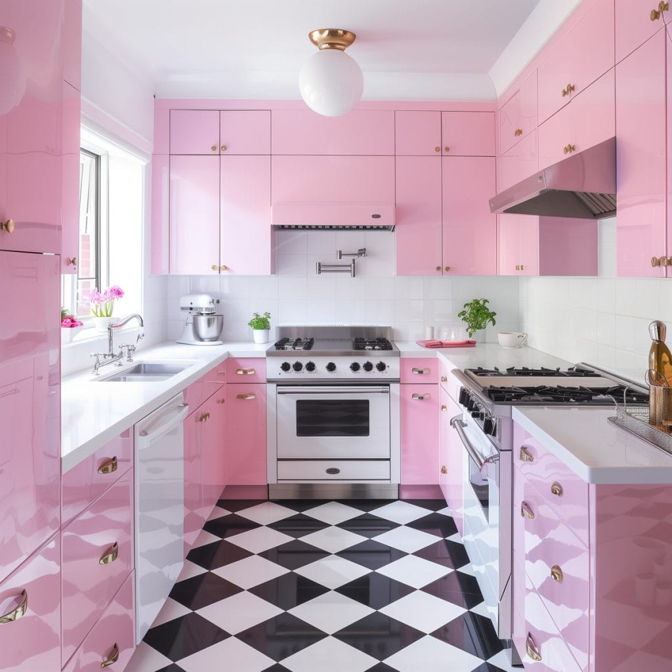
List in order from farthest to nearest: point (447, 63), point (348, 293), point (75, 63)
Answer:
point (348, 293) > point (447, 63) > point (75, 63)

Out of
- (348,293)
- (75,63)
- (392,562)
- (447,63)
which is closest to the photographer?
(75,63)

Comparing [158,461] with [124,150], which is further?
[124,150]

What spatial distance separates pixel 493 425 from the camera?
2186mm

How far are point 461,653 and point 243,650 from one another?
2.60 feet

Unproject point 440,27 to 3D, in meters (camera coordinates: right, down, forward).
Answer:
(0.52, -1.55, 3.07)

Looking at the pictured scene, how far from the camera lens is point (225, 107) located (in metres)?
3.81

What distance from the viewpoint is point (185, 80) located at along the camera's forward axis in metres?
3.76

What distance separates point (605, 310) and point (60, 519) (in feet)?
7.81

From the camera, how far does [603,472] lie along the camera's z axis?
1391mm

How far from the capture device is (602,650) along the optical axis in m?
1.41

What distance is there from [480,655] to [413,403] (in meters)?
1.67

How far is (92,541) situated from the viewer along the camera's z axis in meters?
1.71

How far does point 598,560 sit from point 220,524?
7.89ft

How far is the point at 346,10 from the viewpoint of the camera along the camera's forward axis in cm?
283

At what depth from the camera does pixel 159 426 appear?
231 centimetres

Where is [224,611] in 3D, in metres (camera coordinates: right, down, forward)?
(-0.45, 1.12, 2.49)

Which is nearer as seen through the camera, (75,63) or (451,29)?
(75,63)

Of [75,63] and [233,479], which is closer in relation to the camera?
[75,63]

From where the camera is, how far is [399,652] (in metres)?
2.22

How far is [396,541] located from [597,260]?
1.71 meters

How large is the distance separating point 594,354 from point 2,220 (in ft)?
8.41

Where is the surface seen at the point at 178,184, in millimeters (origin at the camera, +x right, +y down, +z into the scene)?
(-994, -953, 3852)
